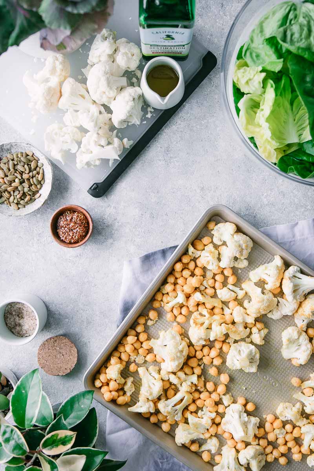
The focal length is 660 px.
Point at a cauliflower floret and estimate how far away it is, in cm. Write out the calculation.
Location: (97, 150)
Opposite edges: (76, 156), (121, 143)
Size in pixels = sqrt((121 - 76)^2 + (156 - 143)^2) = 47 px
True size ≈ 6.2 cm
Distance = focal length * true size / size in pixels = 660 * 6.2 / 47 = 87.1 cm
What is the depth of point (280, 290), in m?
0.870
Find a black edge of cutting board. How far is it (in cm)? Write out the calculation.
Location: (154, 128)
Opposite edges: (94, 196), (216, 58)
Size in pixels = sqrt((216 - 94)^2 + (196 - 58)^2) = 184 px
True size ≈ 25.0 cm
Distance = focal length * true size / size in pixels = 660 * 25.0 / 184 = 89.7 cm
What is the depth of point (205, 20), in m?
0.891
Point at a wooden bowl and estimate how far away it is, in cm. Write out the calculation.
Location: (56, 220)
Opposite edges: (56, 241), (83, 207)
Size in pixels = sqrt((83 - 56)^2 + (241 - 207)^2) = 43 px
True size ≈ 5.9 cm
Distance = focal length * true size / size in pixels = 660 * 5.9 / 43 = 90.6 cm
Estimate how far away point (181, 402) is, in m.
0.875
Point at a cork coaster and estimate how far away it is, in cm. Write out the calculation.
Location: (57, 355)
Opposite edges: (45, 371), (69, 340)
Size in pixels = sqrt((69 - 45)^2 + (371 - 340)^2) = 39 px
True size ≈ 5.4 cm
Distance = focal length * true size / size in pixels = 660 * 5.4 / 39 = 91.4 cm
